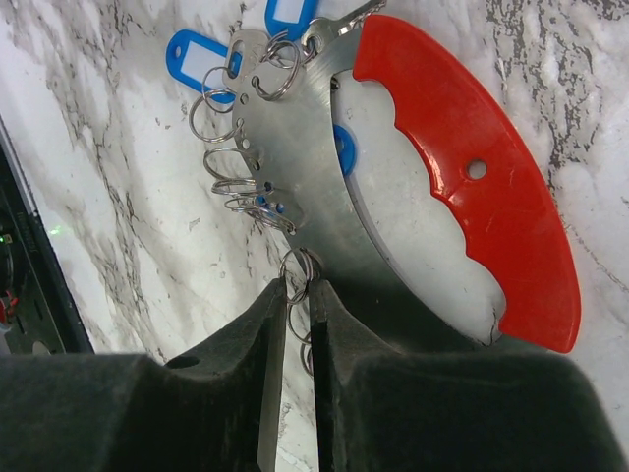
Are the gripper fingertips closer than 20 cm to the silver key located at (324, 29)? (yes/no)
yes
